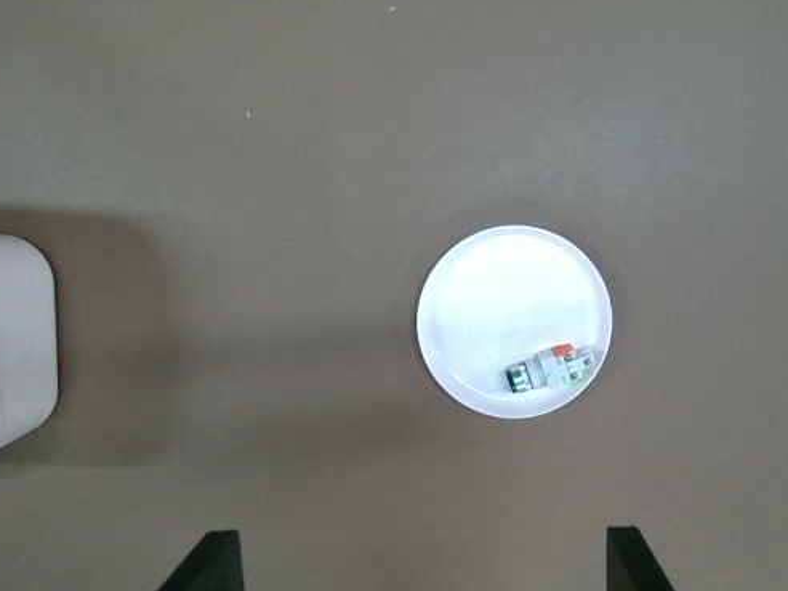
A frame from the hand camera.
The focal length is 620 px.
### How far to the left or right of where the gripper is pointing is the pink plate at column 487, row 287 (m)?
Close to 0.04m to the right.

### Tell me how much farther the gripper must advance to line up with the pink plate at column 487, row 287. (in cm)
44cm or so.

